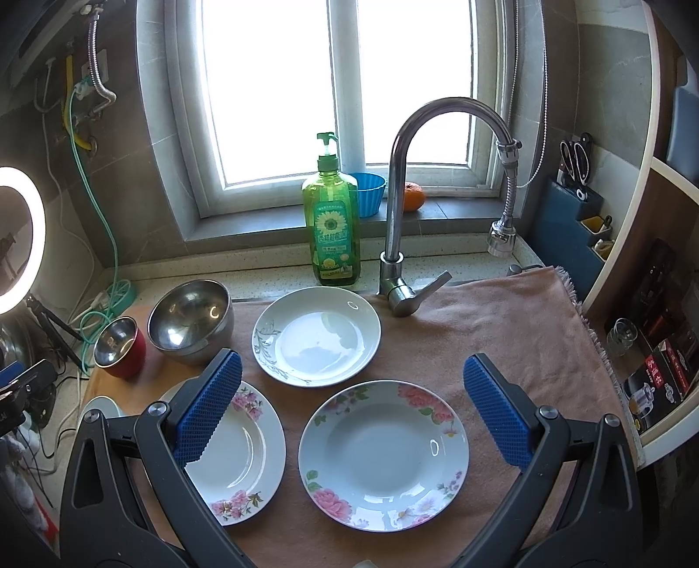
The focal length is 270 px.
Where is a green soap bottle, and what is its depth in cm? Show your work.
Pixel: (331, 200)
Opposite edges: (304, 211), (358, 207)
Apparent span = sqrt((358 - 304)**2 + (211 - 207)**2) = 54 px
Physical span ~ 8.8 cm
Depth = focal length * physical span / apparent span = 270 * 8.8 / 54 = 44.0 cm
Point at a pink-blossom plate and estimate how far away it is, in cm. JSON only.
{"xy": [384, 450], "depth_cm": 25.6}
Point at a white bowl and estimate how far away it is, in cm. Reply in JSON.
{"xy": [319, 336], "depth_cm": 38.8}
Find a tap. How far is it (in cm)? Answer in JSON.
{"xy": [404, 300], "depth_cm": 38.6}
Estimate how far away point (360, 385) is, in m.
0.295
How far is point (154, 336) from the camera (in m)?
0.311
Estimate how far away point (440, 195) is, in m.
0.628
